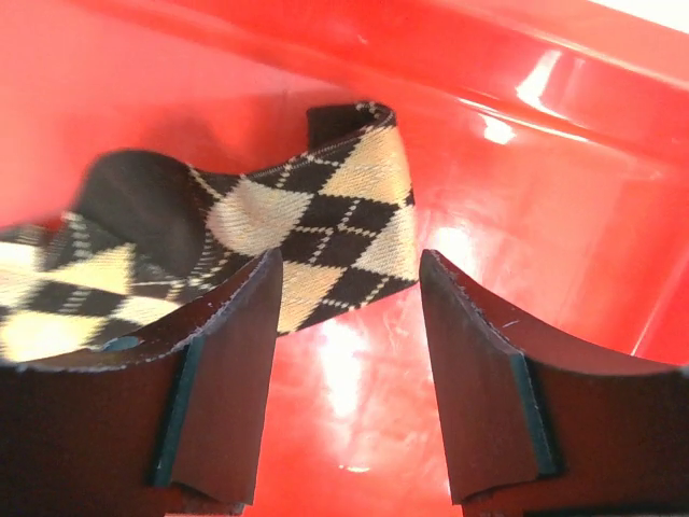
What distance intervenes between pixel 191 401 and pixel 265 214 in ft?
0.291

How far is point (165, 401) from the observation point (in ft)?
0.201

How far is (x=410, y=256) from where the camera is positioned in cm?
15.2

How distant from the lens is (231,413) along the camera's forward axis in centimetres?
8.9

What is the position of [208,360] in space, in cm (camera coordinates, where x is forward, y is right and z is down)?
(7.6, -2.5, 2.8)

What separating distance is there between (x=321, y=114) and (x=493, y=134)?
66 millimetres

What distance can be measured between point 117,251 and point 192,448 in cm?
10.0

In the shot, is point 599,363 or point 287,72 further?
point 287,72

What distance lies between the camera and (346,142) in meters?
0.146

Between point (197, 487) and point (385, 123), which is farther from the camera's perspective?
point (385, 123)

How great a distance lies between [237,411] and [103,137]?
0.394 feet

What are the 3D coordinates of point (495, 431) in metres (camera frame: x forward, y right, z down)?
(0.077, 0.029, 0.043)

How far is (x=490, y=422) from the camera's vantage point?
7.9 cm

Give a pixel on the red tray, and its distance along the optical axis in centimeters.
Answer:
(517, 172), 16.5 centimeters

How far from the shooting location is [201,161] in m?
0.164

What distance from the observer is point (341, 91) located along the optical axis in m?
0.161

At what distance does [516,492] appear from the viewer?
0.069m

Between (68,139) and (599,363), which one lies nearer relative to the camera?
(599,363)
